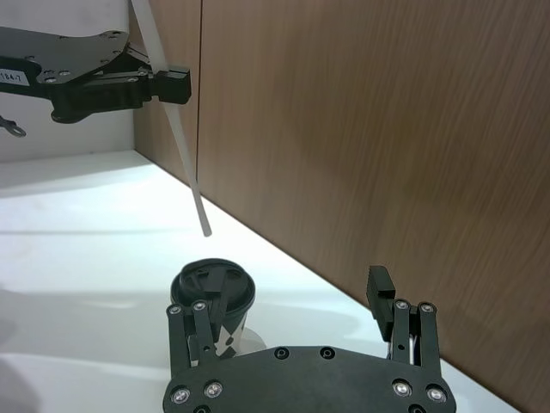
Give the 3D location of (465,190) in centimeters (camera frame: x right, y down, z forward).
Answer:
(21.0, -1.8, 37.3)

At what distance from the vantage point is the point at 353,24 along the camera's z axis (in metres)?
0.425

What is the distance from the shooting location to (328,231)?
534 mm

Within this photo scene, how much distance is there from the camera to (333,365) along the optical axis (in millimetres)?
114

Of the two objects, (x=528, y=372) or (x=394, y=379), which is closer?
(x=394, y=379)

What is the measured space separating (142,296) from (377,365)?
0.432 meters

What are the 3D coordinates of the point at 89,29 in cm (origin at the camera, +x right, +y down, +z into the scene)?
(-46.0, -43.6, 82.3)

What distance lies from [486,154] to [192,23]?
598 millimetres

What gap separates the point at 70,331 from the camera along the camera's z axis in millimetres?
406

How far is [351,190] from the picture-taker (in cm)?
48.6

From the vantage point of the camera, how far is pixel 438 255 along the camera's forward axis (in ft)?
1.350

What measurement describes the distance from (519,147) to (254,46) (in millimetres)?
418

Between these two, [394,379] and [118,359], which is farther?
[118,359]

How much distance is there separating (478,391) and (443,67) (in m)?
0.376

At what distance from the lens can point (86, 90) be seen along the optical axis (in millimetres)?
194

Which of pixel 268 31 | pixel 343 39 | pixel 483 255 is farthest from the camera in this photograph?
pixel 268 31

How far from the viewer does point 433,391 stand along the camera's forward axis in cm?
11.0
